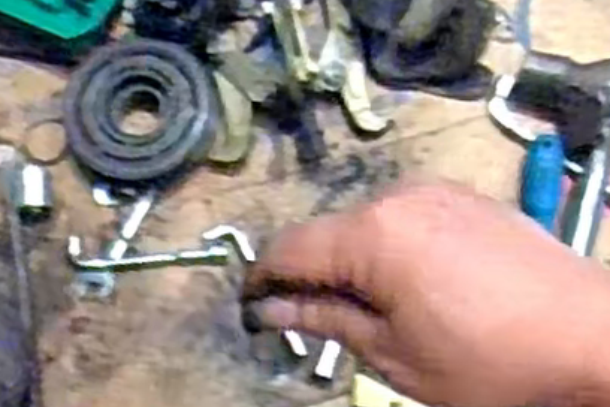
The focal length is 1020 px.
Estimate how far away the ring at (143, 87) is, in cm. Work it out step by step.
Edge pixels: (62, 108), (220, 108)
Real size ≈ 12.0 cm
Size in pixels = 220 - 62 = 158 px
Depth = focal length × real size / size in pixels = 1020 × 12.0 / 158 = 77.5 cm
